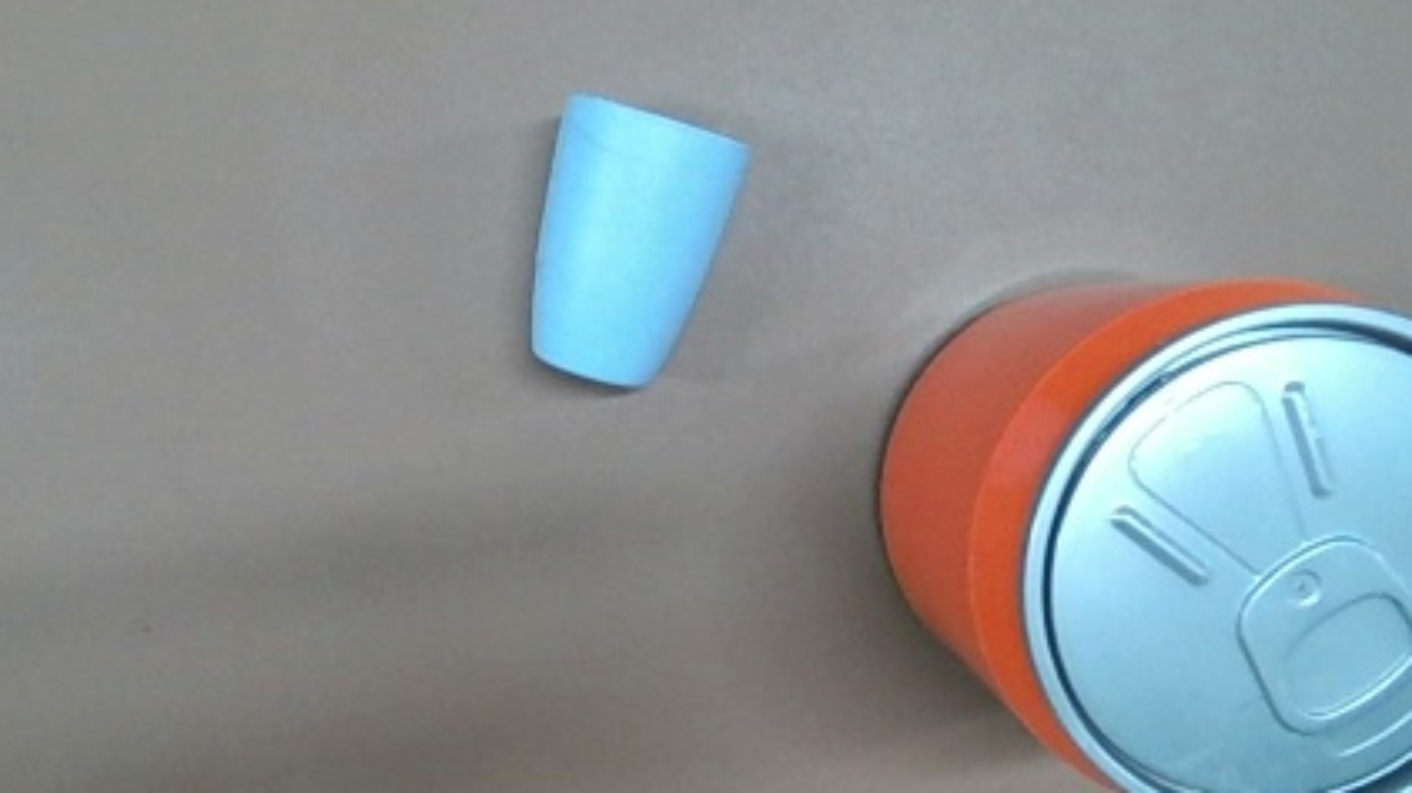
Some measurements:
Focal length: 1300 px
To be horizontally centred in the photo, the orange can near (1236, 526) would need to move left.
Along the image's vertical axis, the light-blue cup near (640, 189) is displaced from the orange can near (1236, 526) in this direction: up.
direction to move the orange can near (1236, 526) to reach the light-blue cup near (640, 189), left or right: left
